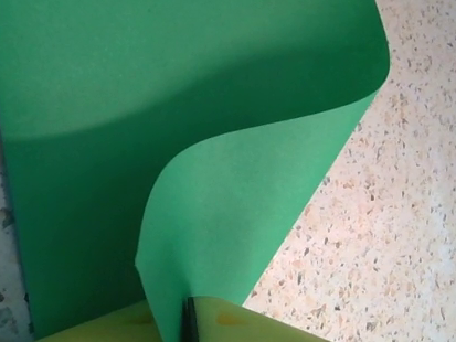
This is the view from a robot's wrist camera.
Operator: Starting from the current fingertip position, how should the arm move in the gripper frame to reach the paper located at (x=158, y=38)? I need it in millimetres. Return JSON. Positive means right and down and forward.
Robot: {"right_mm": -7, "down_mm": -53, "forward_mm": 30}
